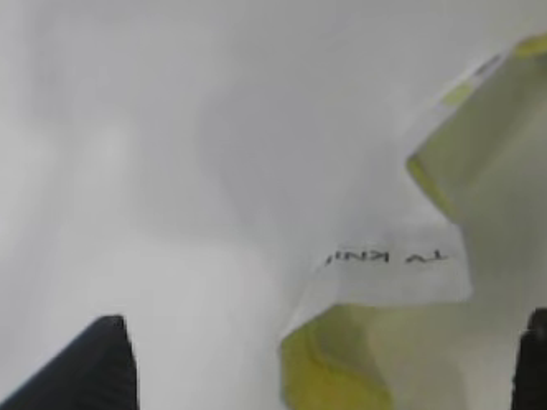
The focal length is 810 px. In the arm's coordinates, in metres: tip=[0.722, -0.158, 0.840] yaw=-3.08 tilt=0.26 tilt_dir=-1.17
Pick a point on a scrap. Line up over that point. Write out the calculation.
Scrap: at (401, 269)
Spot straight below the gripper: (333, 257)
Offset right in the picture: about 0.014 m
Offset up in the picture: about -0.003 m
Picture right, in the arm's axes = (cos(yaw), sin(yaw)) = (cos(-3.08), sin(-3.08)) = (-0.998, -0.062)
Picture up, in the arm's axes = (-sin(yaw), cos(yaw)) = (0.062, -0.998)
Move = offset right * picture right + offset up * picture up = 0.014 * (-0.998, -0.062) + (-0.003) * (0.062, -0.998) = (-0.014, 0.002) m
New position = tip + move = (0.722, -0.158) + (-0.014, 0.002) = (0.708, -0.156) m
Distance to move = sqrt((-0.014)^2 + 0.002^2) = 0.014 m
Lined up to begin with (within 0.02 m)? 0.014 < 0.02, so yes
